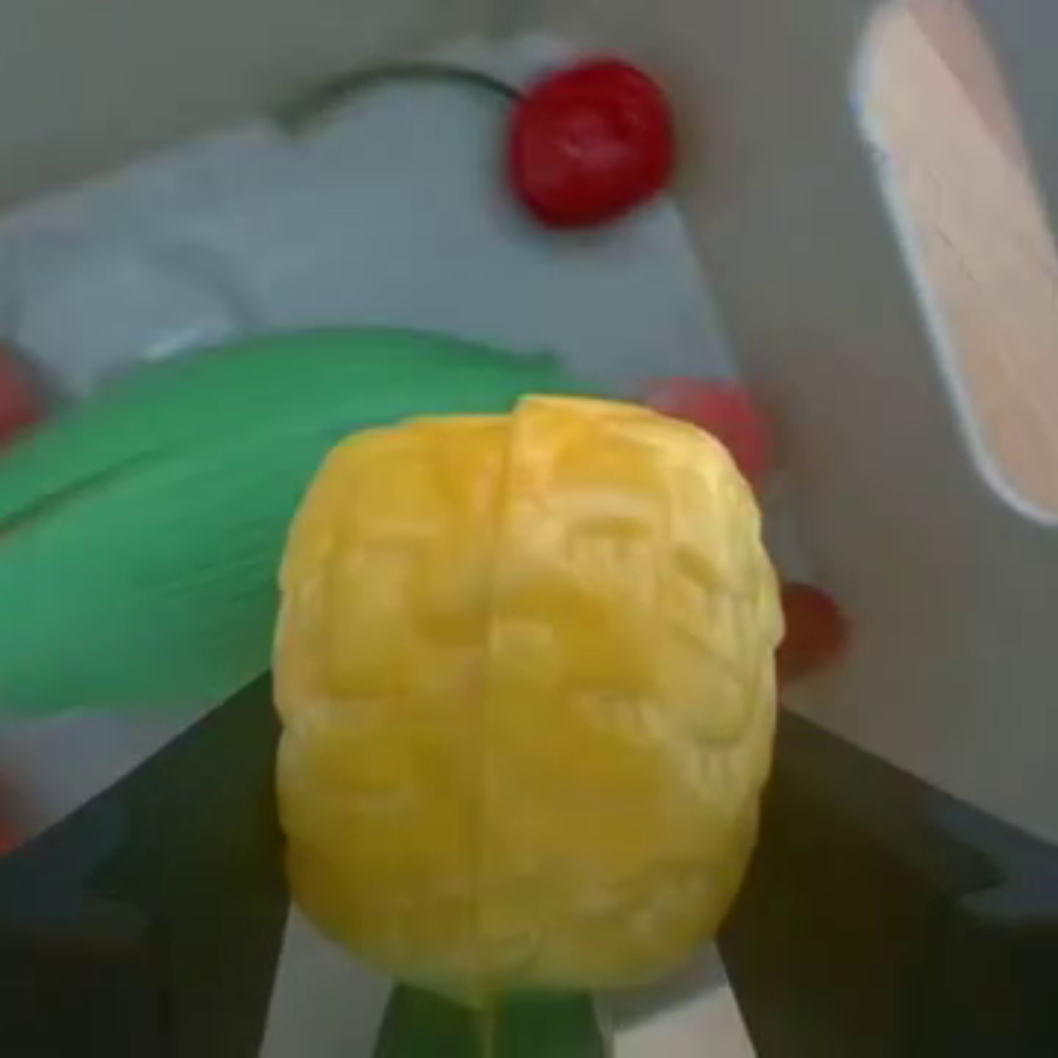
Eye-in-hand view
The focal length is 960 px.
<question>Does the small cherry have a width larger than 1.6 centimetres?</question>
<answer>Yes.</answer>
